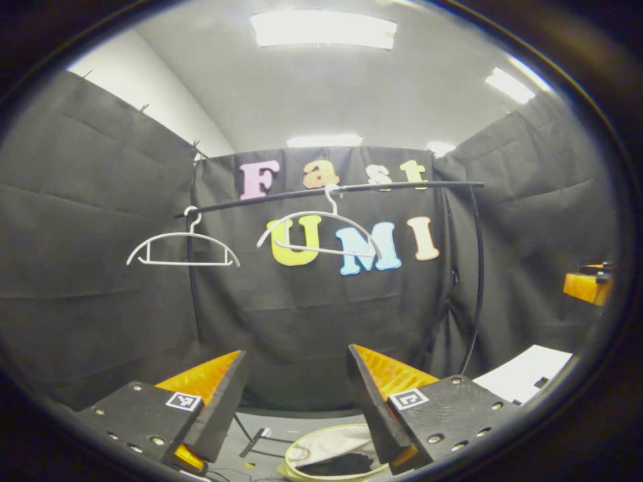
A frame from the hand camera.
Question: Judging by depth only, is pixel (204, 166) nearer to the viewer than pixel (282, 131)? Yes or no?
Answer: yes

Question: How far from the camera would you say pixel (190, 270) is?
Answer: about 1.13 metres

Question: Between pixel (204, 166) and pixel (155, 184), what's the distance?
Answer: about 0.54 metres

